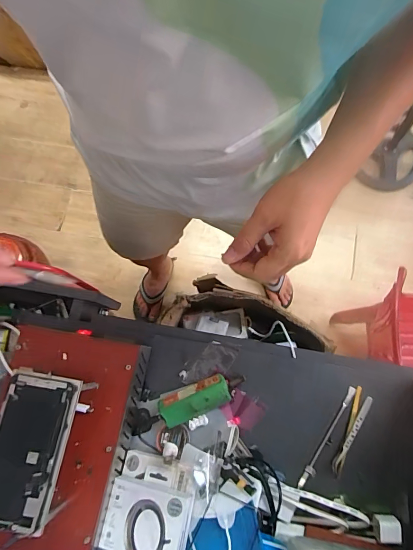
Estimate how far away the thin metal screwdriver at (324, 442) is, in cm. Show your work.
Edges: (354, 387), (299, 489)
Real size across the view ≈ 17.0 cm
Size in pixels = √((354 − 299)² + (489 − 387)²) = 116 px
Focal length ≈ 340 px
Distance = focal length × real size ÷ size in pixels = 340 × 17.0 ÷ 116 = 49.8 cm
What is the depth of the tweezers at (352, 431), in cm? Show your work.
Edges: (369, 395), (333, 474)
Real size across the view ≈ 12.6 cm
Size in pixels = √((369 − 333)² + (474 − 395)²) = 87 px
Distance = focal length × real size ÷ size in pixels = 340 × 12.6 ÷ 87 = 49.2 cm
